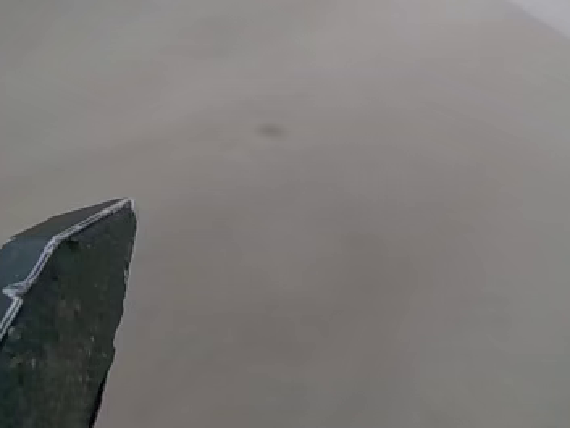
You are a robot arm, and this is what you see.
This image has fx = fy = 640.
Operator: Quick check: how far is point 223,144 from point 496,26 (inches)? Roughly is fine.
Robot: 6 inches or so.
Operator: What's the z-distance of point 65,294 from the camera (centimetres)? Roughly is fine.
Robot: Approximately 8 centimetres.
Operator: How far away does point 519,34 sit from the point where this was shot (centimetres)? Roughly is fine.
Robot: About 28 centimetres from the camera.
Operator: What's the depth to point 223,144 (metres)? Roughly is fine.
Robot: I'd say 0.22 metres.
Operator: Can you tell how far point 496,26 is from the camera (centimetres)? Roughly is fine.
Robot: Maybe 29 centimetres.
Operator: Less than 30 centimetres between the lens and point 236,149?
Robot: yes
